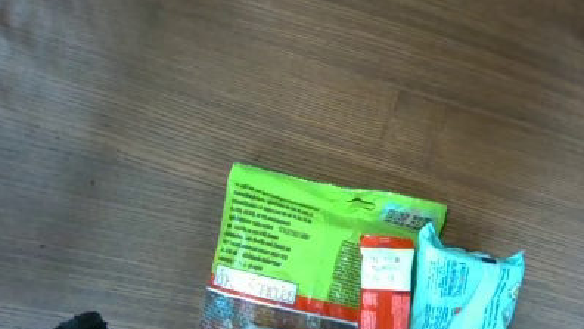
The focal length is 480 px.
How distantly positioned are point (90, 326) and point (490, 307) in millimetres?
253

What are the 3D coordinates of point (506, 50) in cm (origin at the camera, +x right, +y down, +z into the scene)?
(15.7, -8.4, 33.5)

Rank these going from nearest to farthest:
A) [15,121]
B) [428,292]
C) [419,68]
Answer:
[428,292], [15,121], [419,68]

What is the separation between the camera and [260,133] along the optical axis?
1.024 ft

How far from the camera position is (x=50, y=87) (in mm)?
303

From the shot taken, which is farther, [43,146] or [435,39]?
[435,39]

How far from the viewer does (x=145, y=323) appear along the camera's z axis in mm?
295

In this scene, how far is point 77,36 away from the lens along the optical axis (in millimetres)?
308

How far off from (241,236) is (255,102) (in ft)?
0.287

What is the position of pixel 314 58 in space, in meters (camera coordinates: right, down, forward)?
(0.016, -0.071, 0.320)

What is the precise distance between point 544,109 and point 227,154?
23.0cm

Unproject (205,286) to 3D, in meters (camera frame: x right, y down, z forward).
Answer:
(-0.052, 0.075, 0.300)

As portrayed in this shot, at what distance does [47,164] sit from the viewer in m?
0.299

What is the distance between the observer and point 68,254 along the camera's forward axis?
11.61 inches

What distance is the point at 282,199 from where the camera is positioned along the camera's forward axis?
289mm

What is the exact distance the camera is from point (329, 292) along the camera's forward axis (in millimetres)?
283

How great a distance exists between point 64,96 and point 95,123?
0.023 m

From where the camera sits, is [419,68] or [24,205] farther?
[419,68]

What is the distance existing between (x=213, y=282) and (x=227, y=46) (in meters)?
0.147

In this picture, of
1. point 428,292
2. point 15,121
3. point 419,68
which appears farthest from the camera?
point 419,68

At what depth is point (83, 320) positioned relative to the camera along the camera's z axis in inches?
3.67

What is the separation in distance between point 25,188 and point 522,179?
320mm

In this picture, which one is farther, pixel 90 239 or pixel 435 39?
pixel 435 39
